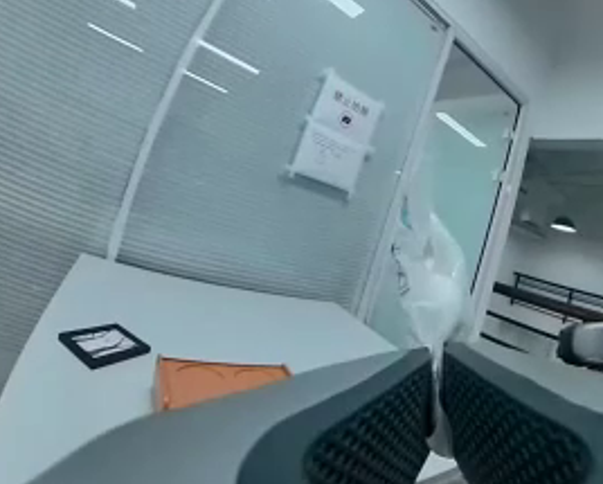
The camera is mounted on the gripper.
Operator: Is the spot at pixel (196,154) set back farther from the camera than the spot at pixel (325,217)? Yes or no?
Robot: No
Operator: Is the spot at pixel (349,217) further away from the camera than the spot at pixel (167,368)? Yes or no?
Robot: Yes
Operator: Kindly provide the distance between the spot at pixel (550,390) and the spot at pixel (196,154). Report lengths in m. Tell me briefly.
Robot: ~1.34 metres
